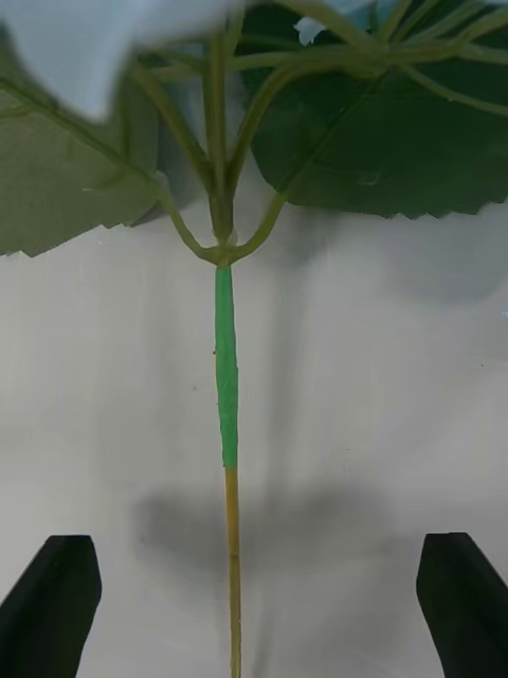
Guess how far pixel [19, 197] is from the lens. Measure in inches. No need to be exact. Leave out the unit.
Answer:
4
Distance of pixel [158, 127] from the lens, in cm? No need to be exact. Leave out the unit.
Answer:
10
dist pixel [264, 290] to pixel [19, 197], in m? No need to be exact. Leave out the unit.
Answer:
0.07
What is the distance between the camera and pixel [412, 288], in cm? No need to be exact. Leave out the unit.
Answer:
10
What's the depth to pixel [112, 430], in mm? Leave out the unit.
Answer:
117
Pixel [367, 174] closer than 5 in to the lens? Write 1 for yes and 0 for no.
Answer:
1
